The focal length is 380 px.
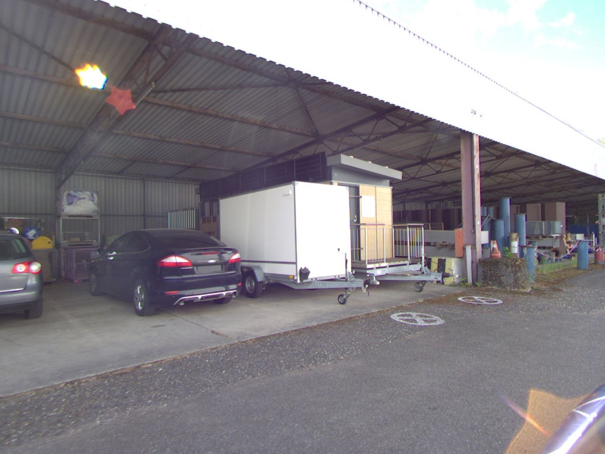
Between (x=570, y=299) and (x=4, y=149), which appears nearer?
(x=570, y=299)

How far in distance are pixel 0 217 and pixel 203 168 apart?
8.42 metres

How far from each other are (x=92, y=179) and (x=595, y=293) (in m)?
18.2

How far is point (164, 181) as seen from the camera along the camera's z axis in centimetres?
1895

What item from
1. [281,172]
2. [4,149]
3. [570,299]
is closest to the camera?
[570,299]

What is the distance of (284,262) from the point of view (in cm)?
772

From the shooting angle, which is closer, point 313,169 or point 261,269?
point 261,269

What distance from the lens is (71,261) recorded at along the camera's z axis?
12170 millimetres

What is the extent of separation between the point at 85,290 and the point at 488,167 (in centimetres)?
2294

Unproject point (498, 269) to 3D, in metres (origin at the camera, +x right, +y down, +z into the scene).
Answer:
(4.69, 0.98, 9.49)

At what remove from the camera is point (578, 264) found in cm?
1545

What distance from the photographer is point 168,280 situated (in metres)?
6.00

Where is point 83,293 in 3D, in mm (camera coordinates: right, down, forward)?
(-5274, 1525, 8851)

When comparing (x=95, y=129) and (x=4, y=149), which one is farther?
(x=4, y=149)

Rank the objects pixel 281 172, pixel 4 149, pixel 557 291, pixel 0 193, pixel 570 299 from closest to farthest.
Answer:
1. pixel 570 299
2. pixel 557 291
3. pixel 281 172
4. pixel 4 149
5. pixel 0 193

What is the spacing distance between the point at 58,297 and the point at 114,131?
597 centimetres

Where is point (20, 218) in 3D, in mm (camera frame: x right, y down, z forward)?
(-10555, -305, 13577)

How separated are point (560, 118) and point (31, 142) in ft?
63.9

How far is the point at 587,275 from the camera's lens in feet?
39.8

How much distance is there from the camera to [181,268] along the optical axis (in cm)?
602

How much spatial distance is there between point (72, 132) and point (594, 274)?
1737 cm

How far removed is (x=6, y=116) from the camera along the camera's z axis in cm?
1022

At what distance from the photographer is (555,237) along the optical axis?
59.4 feet
